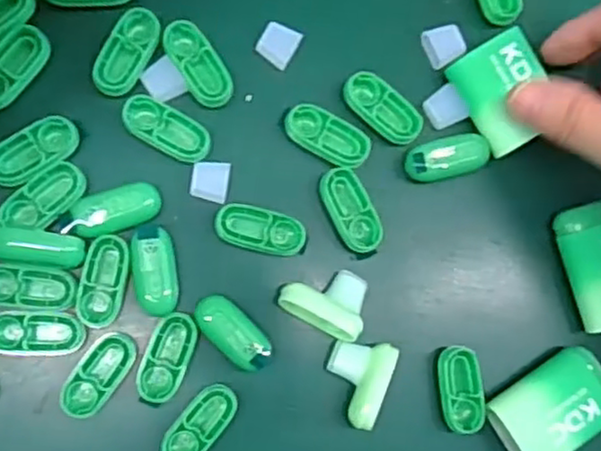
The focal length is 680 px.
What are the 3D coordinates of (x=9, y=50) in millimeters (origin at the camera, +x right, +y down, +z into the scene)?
(-106, -62, 255)

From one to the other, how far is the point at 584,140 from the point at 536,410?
0.103 m

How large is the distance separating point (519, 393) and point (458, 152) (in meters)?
0.098

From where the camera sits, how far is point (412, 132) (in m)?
0.275

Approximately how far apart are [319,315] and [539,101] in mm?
112

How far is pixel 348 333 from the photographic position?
0.848ft

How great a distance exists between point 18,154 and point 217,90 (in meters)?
0.077

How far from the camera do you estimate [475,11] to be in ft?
0.958

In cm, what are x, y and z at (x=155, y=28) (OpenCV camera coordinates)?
(-5.4, -7.3, 26.6)

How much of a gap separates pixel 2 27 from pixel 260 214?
115mm

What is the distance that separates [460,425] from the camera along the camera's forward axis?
264 millimetres

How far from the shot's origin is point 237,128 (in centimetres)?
27.6

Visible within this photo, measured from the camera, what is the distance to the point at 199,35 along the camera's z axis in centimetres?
26.8

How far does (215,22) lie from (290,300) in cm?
11.5

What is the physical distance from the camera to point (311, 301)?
258mm

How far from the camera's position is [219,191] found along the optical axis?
0.865ft

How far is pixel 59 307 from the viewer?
245 mm

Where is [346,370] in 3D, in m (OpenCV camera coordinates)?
(0.018, 0.057, 0.259)
